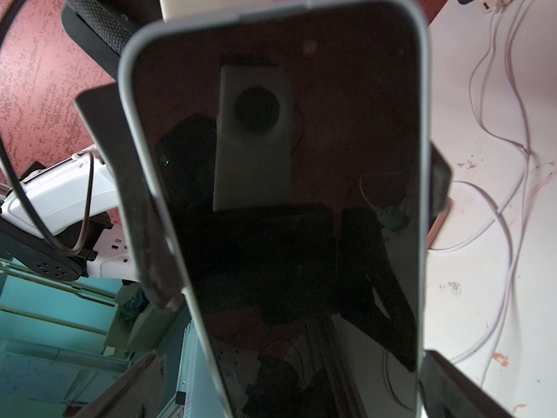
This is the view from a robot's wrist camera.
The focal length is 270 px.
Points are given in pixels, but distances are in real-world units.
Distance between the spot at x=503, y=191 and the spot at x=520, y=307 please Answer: about 122mm
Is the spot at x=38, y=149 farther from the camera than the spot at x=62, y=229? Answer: yes
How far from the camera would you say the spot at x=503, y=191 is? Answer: about 297mm
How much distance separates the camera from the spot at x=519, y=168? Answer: about 294mm
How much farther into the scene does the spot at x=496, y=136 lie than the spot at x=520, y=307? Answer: about 90mm
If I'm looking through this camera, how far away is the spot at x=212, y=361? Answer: about 92mm
